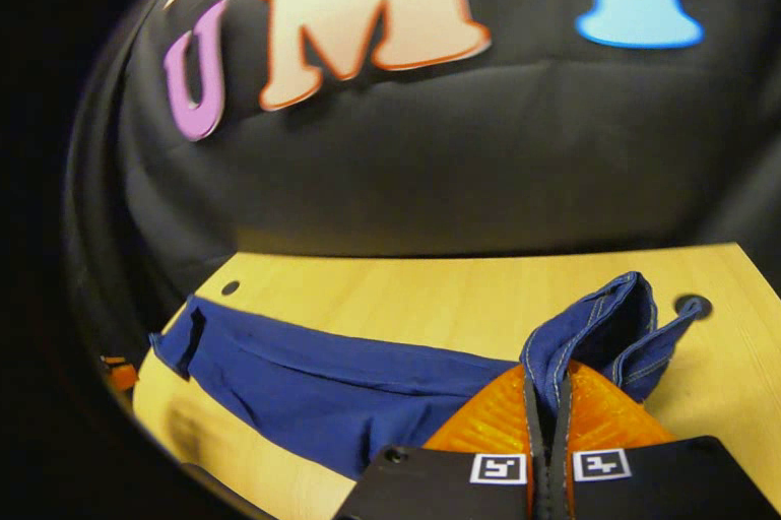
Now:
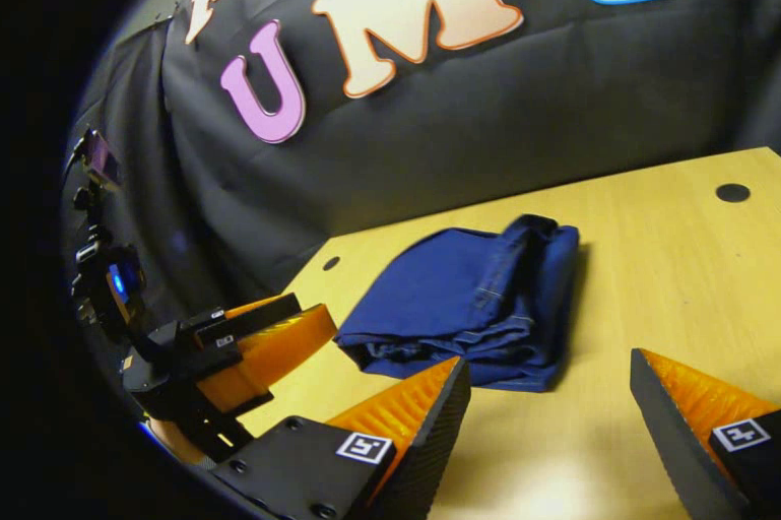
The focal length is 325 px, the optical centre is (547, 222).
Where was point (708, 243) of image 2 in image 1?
hidden
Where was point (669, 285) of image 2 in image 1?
hidden
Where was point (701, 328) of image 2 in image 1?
hidden
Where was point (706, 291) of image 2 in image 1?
hidden
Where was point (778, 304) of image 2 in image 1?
hidden
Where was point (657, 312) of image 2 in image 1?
hidden
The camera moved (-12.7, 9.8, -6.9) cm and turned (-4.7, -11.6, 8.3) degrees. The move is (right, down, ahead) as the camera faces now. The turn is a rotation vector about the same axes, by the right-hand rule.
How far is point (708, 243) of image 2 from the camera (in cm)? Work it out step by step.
In image 1: hidden, so can't triangulate
Depth by eye ≈ 39.0 cm
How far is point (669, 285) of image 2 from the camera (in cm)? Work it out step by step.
In image 1: hidden, so can't triangulate
Depth by eye ≈ 35.5 cm
